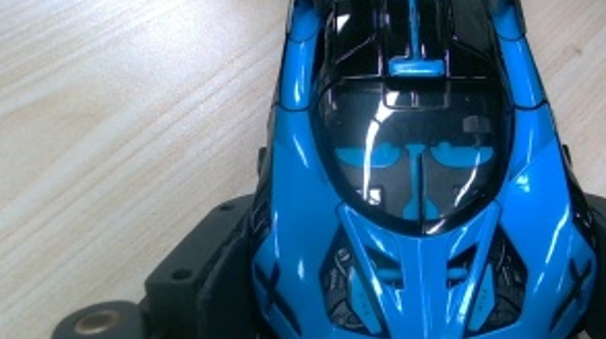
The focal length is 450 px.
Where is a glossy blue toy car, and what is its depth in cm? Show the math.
Pixel: (425, 263)
Opposite edges: (259, 187), (578, 187)
Size in the image = 578 - 259 = 319 px
True size: about 5.8 cm
Distance from the camera = focal length * true size / size in the image = 450 * 5.8 / 319 = 8.2 cm
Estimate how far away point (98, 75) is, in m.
0.139
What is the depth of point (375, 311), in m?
0.073
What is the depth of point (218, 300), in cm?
6.6
